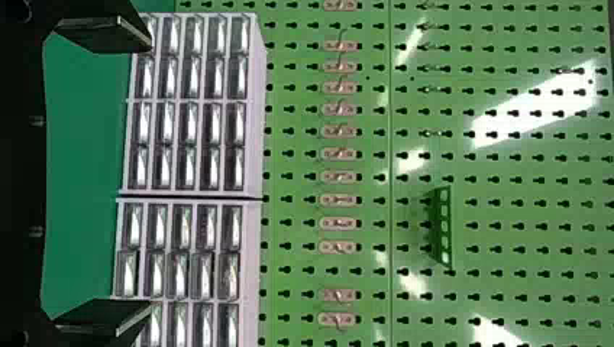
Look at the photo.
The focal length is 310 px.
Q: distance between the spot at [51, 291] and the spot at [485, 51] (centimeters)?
About 92 cm apart.

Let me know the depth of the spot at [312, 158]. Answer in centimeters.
I'd estimate 68 cm.

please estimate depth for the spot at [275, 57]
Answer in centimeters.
71 cm or so.

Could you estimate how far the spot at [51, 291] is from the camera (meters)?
I'd say 0.41 m.

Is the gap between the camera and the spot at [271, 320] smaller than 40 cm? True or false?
false

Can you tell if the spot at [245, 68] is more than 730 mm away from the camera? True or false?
false

